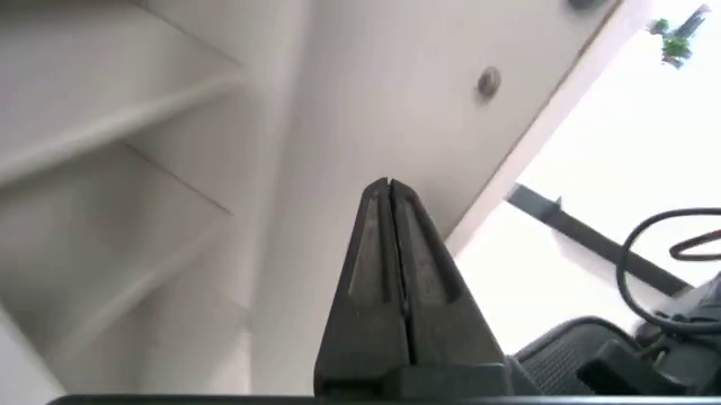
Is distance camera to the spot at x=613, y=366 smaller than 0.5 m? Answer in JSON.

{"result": true}

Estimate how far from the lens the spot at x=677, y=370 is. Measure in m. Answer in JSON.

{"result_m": 0.20}

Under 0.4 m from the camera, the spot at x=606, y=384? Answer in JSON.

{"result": true}

